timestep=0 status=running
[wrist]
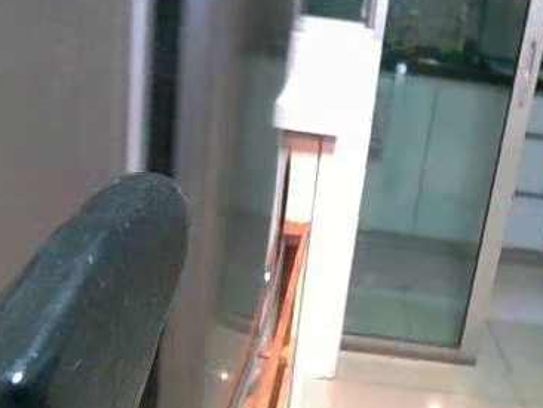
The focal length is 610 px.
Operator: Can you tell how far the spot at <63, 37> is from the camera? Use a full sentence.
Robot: As far as I can tell, the spot at <63, 37> is 22.9 cm from the camera.
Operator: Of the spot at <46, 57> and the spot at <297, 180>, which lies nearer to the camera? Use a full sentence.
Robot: When the spot at <46, 57> and the spot at <297, 180> are compared by distance to the camera, the closer is the spot at <46, 57>.
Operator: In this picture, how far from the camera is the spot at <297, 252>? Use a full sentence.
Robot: Measured from the camera, the spot at <297, 252> is 77.4 cm away.
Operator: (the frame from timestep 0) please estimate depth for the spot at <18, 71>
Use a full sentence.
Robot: As far as I can tell, the spot at <18, 71> is 23.7 cm from the camera.
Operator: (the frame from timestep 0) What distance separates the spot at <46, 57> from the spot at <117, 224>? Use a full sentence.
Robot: Taking depth into account, the spot at <46, 57> and the spot at <117, 224> are 17.6 cm apart.
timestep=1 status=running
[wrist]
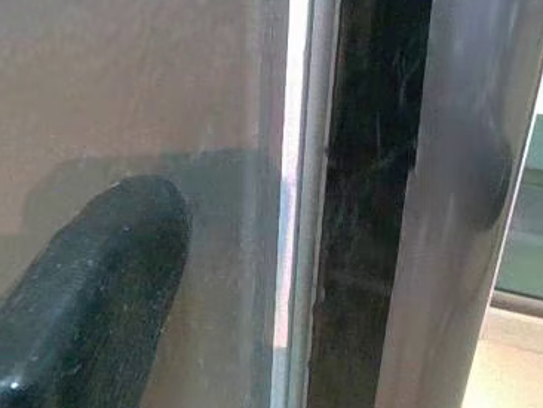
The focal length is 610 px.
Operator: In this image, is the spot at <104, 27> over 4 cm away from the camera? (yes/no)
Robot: Yes.
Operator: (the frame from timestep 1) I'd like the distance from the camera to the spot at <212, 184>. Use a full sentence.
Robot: Seen from the camera, the spot at <212, 184> lies at a depth of 10.5 cm.
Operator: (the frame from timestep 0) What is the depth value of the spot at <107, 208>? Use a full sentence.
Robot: The spot at <107, 208> has a depth from the camera of 8.4 cm.
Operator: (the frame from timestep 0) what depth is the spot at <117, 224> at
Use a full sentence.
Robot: The spot at <117, 224> lies at roughly 8.0 cm from the camera.
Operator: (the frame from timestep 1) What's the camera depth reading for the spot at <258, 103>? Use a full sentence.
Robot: The z-distance from the camera to the spot at <258, 103> is 9.6 cm.
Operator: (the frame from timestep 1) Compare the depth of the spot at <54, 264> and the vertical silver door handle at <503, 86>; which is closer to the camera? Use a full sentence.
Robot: Of the spot at <54, 264> and the vertical silver door handle at <503, 86>, the lower depth value goes to the spot at <54, 264>.
